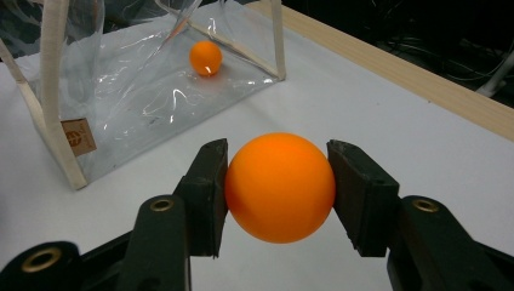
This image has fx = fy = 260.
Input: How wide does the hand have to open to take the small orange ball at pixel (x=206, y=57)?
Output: 1.5 in
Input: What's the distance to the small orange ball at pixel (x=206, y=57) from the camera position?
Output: 12.3 in
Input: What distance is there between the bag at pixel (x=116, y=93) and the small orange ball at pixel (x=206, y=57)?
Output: 4.5 in
